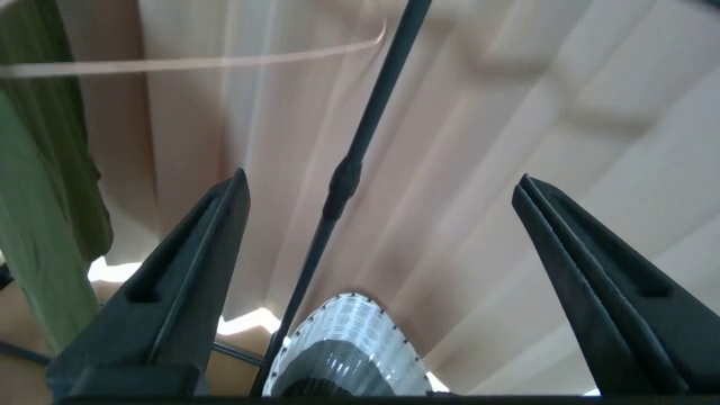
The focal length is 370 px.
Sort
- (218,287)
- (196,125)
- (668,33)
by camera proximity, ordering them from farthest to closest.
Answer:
1. (196,125)
2. (668,33)
3. (218,287)

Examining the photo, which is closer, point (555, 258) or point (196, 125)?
point (555, 258)

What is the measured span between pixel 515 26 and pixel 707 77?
268 mm

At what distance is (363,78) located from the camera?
0.542 m

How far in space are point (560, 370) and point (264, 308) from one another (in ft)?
2.748

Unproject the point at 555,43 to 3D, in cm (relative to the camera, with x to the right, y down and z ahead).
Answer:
(27.2, -21.8, 49.5)

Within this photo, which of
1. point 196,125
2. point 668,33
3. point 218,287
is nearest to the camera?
point 218,287

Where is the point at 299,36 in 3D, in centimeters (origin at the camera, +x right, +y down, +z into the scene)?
(-7.9, -23.1, 50.4)

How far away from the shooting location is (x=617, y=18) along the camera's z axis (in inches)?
18.25

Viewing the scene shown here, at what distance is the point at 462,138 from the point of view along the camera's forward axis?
2.011ft

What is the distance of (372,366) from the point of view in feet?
2.623

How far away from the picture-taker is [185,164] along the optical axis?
2.339 ft

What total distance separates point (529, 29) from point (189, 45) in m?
0.483

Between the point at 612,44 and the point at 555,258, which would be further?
the point at 612,44

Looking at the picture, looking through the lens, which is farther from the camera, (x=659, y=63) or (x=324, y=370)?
(x=324, y=370)

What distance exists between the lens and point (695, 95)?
1.628ft

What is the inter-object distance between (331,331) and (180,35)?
639 mm

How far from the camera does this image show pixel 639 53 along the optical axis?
1.600ft

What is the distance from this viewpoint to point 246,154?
674mm

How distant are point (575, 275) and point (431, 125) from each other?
50.4 cm

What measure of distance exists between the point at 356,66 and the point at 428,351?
33.45 inches

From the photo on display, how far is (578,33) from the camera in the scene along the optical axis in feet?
1.581

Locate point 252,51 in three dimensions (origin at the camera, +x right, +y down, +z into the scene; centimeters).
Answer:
(-15.4, -22.4, 53.7)
